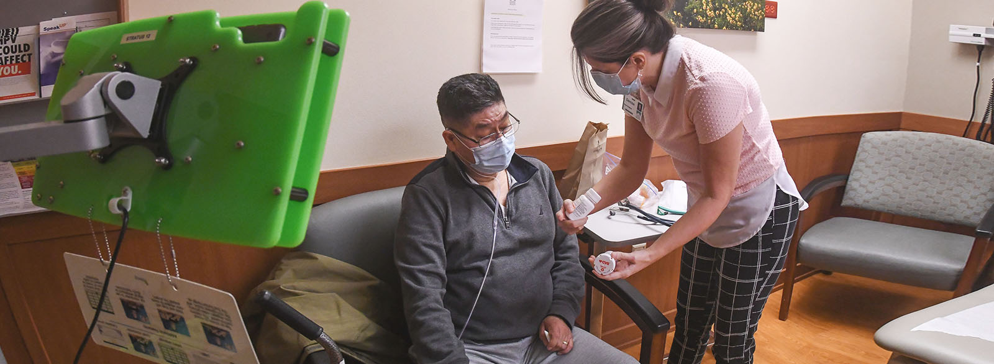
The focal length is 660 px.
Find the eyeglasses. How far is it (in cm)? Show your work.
Position in the image: (493, 135)
Edges: (446, 129), (520, 125)
Size in pixels = √((520 − 446)² + (129 − 125)²) = 74 px
Actual size ≈ 17.4 cm
Depth = focal length × actual size ÷ size in pixels = 660 × 17.4 ÷ 74 = 155.2 cm
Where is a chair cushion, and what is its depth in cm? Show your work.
Position in the image: (884, 251)
Edges: (799, 241), (964, 261)
Size in pixels = √((964 − 799)² + (261 − 241)²) = 166 px
Actual size ≈ 59.3 cm
Depth = focal length × actual size ÷ size in pixels = 660 × 59.3 ÷ 166 = 235.8 cm
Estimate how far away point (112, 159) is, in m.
0.921
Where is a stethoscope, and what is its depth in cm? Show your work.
Position in the image: (640, 215)
Edges: (611, 207), (672, 222)
Size in pixels = √((672 − 611)² + (222 − 207)²) = 63 px
Actual size ≈ 18.8 cm
Depth = focal length × actual size ÷ size in pixels = 660 × 18.8 ÷ 63 = 197.0 cm
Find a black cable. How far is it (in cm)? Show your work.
Position in the image: (975, 91)
Edges: (964, 137), (982, 46)
Size in pixels = √((982 − 964)² + (137 − 46)²) = 93 px
Actual size ≈ 37.8 cm
Depth = focal length × actual size ÷ size in pixels = 660 × 37.8 ÷ 93 = 268.3 cm
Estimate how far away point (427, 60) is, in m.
1.805
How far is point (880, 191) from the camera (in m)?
2.645
